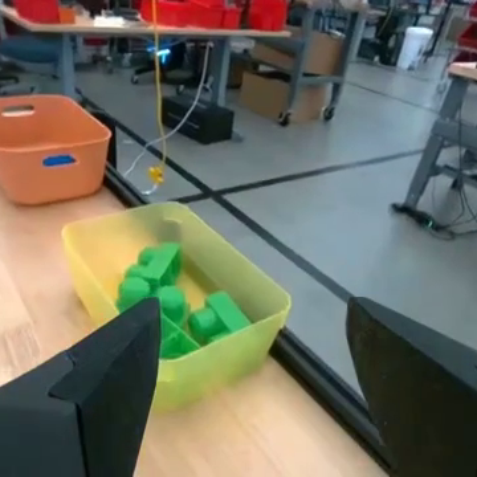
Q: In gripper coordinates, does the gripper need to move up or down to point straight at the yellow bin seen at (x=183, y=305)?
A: Down
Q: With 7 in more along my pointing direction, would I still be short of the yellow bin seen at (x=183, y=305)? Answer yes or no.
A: Yes
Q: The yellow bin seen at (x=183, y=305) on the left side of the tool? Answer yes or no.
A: Yes
